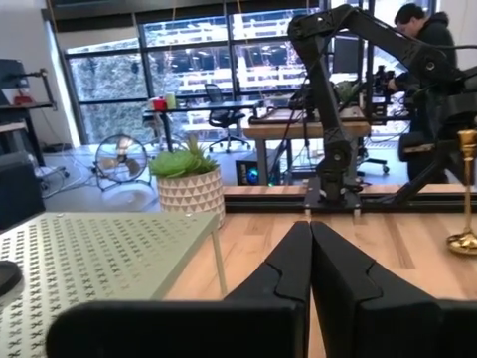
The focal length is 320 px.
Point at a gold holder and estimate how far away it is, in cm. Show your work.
Pixel: (465, 244)
Opposite edges: (467, 130), (467, 254)
Size in the image = 254 − 130 = 124 px
Real size ≈ 20.3 cm
Depth = focal length × real size ÷ size in the image = 320 × 20.3 ÷ 124 = 52.4 cm
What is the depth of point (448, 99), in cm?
50.4
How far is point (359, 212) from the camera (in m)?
0.702
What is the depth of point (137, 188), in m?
3.656
